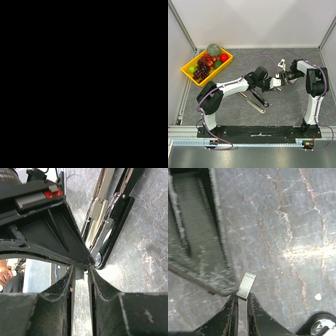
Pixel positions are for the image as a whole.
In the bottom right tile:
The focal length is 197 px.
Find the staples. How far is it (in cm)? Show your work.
Position in the image: (246, 285)
Edge pixels: (240, 298), (251, 273)
Apparent span = √((251 - 240)² + (298 - 273)²) = 27 px
Physical span ≈ 1.8 cm
Depth = focal length · physical span / apparent span = 197 · 1.8 / 27 = 13.1 cm
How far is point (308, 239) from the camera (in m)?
0.23
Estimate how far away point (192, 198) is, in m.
0.11
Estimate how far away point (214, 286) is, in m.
0.12
